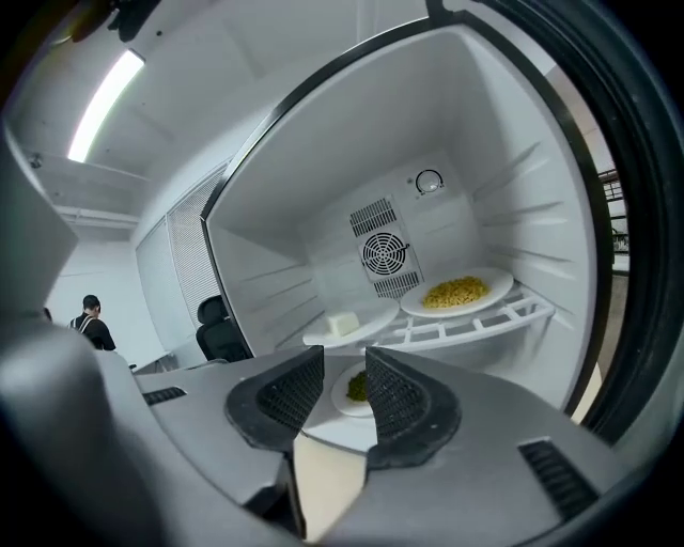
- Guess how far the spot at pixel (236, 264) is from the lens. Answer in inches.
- 9 inches.
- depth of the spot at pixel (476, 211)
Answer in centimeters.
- 20 centimeters.
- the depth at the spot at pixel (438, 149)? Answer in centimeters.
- 20 centimeters.
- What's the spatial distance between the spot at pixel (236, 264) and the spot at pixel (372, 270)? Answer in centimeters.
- 25 centimeters.
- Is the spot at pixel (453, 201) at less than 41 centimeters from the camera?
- Yes.
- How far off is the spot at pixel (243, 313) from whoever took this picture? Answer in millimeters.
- 222 millimeters.
